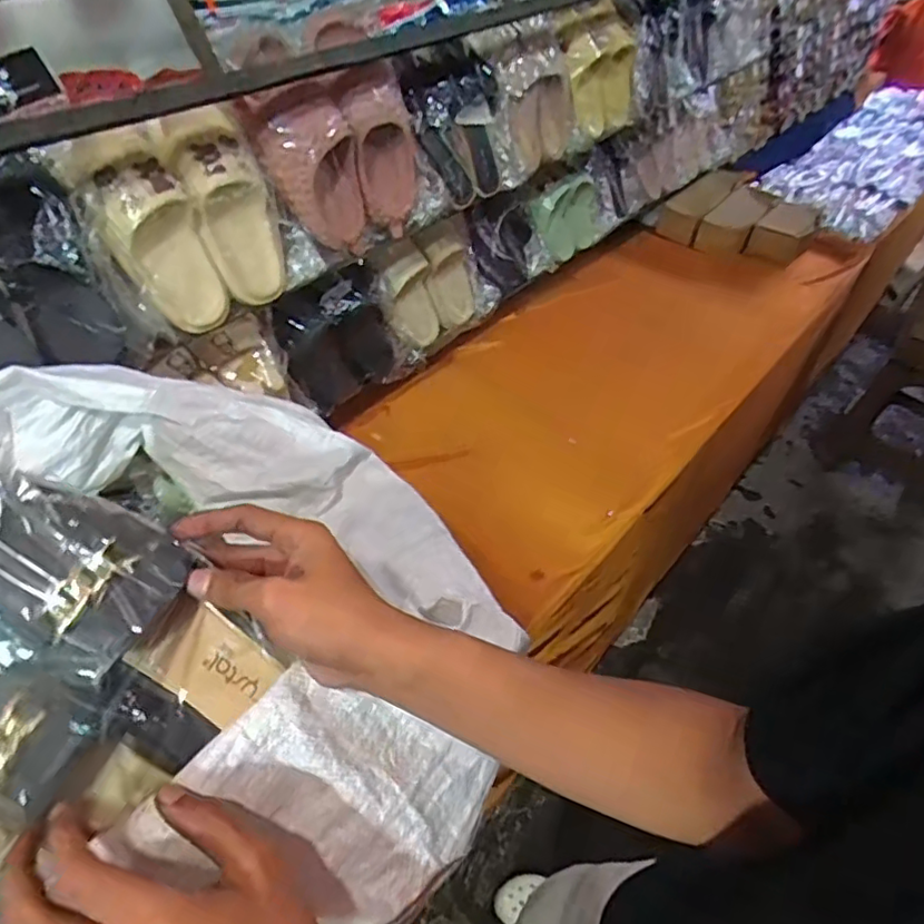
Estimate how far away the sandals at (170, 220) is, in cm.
73.8
